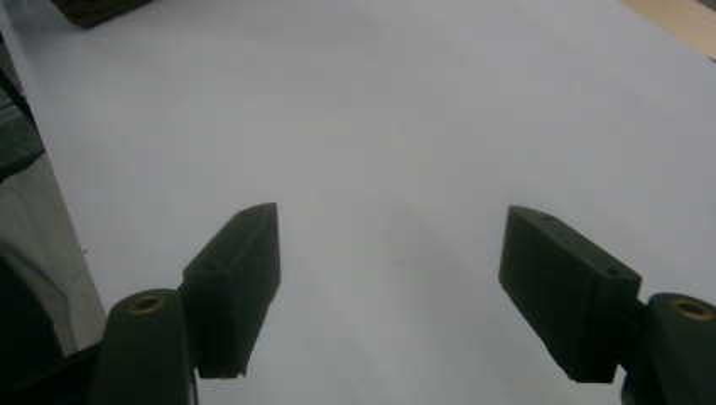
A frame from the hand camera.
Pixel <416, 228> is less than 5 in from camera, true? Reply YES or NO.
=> NO
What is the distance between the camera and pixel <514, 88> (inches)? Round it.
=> 12 in, roughly.
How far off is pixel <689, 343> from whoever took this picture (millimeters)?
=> I'd say 55 mm.
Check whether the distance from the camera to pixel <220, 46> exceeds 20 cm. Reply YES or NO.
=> YES
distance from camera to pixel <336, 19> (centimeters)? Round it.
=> The depth is 35 cm.
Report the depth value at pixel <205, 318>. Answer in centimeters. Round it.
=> It's 7 cm away.
